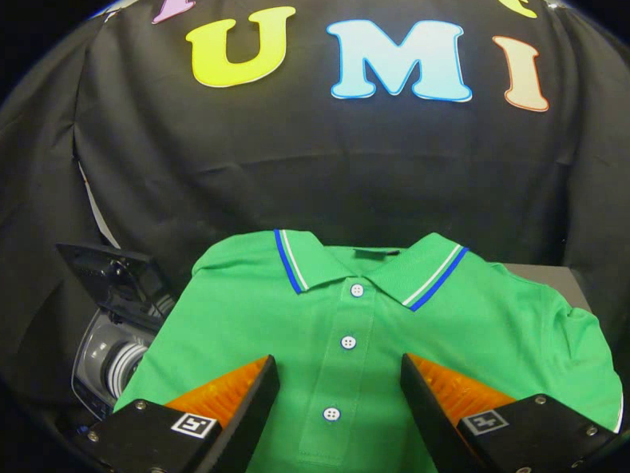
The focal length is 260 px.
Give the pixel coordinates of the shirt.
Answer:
(353,357)

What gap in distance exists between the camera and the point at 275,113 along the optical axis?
2.097 feet

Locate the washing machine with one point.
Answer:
(117, 333)

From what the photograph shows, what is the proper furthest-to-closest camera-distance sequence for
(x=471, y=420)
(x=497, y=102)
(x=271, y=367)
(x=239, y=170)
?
(x=239, y=170) → (x=497, y=102) → (x=271, y=367) → (x=471, y=420)

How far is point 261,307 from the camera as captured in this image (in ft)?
0.609

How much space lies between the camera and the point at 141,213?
773 millimetres

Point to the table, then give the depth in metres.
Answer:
(548, 276), 0.190 metres

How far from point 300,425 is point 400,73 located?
754 millimetres

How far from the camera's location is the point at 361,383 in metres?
0.125

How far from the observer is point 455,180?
2.084ft

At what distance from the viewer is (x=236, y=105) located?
0.625 metres

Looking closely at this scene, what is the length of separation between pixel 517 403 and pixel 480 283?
129 millimetres

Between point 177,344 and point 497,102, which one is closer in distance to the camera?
point 177,344

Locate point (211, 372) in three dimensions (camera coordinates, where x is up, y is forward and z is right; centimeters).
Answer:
(-9.7, 13.7, -6.9)

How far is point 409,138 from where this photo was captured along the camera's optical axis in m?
0.610

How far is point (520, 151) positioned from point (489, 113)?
15.3 centimetres

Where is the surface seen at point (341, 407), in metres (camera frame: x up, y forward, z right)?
(-0.105, 0.112, 0.011)

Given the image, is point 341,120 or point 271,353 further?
point 341,120

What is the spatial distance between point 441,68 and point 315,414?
0.772 m

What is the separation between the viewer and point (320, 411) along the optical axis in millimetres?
111
